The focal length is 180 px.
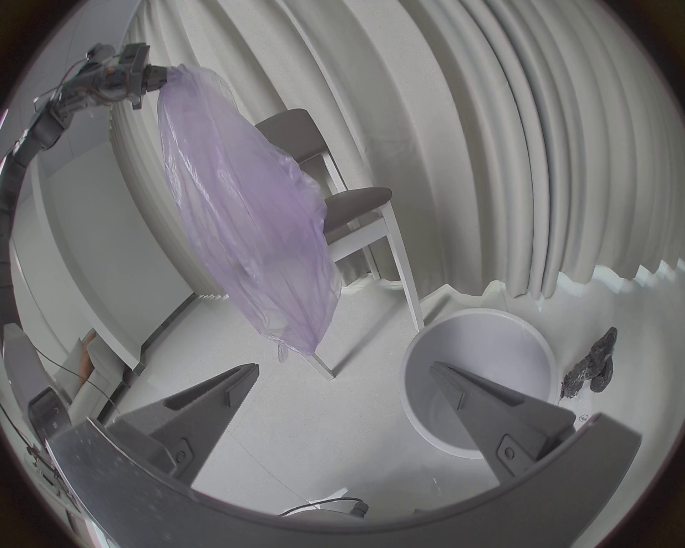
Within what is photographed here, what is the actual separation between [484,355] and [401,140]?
519 mm

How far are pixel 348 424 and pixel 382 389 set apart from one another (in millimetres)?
131

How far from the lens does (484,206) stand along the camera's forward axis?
375 mm

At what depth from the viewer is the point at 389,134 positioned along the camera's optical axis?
0.373 metres

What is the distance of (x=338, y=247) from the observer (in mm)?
372

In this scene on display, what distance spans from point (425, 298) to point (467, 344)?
13.85 inches

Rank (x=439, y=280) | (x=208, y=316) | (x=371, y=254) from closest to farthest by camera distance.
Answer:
(x=439, y=280)
(x=371, y=254)
(x=208, y=316)

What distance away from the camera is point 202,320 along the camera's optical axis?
4.968 feet

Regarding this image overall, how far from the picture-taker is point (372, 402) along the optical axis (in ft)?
1.397

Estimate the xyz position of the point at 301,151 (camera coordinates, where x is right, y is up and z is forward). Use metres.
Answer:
(-0.141, 0.429, 0.562)

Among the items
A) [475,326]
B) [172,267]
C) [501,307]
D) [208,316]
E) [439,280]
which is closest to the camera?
[475,326]

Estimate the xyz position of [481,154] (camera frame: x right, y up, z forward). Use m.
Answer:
(0.320, 0.276, 0.315)

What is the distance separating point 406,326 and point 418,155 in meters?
0.514

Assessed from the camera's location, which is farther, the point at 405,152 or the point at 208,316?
the point at 208,316

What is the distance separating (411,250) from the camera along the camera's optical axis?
0.535 metres

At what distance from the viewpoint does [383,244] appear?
0.691 meters

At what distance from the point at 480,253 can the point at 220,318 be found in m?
1.723

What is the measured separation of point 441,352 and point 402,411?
7.96 inches

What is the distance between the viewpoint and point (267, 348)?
80.3 centimetres

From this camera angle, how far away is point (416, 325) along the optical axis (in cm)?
53.4

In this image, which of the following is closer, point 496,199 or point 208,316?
point 496,199

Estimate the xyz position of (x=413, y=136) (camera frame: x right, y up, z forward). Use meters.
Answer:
(0.180, 0.349, 0.382)

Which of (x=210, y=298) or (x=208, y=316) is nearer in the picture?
(x=208, y=316)
